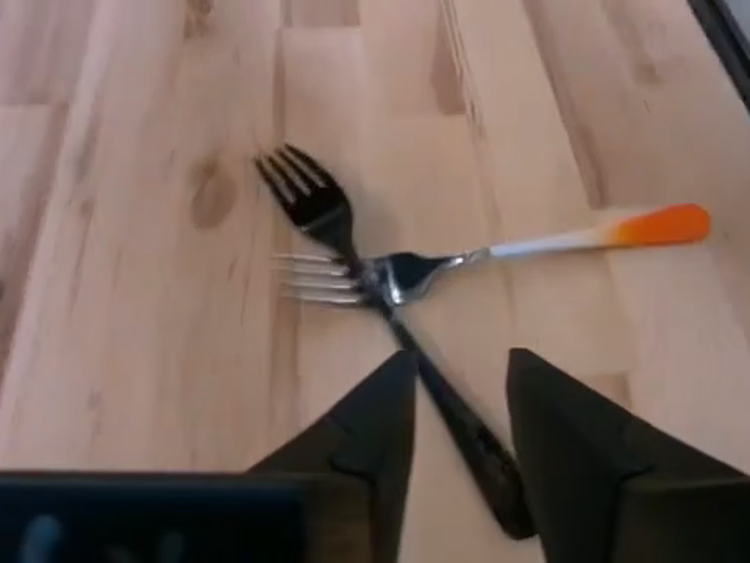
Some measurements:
A box must be placed so both the thin black fork seen at [310, 194] and the white-handled fork seen at [674, 225] are to its left in the image. Which one should it sit just beside, the white-handled fork seen at [674, 225] or the thin black fork seen at [310, 194]?
A. the thin black fork B. the white-handled fork
B
To slide the thin black fork seen at [310, 194] away from the white-handled fork seen at [674, 225], which way should I push it, right or left, from the camera's view?
A. left B. right
A
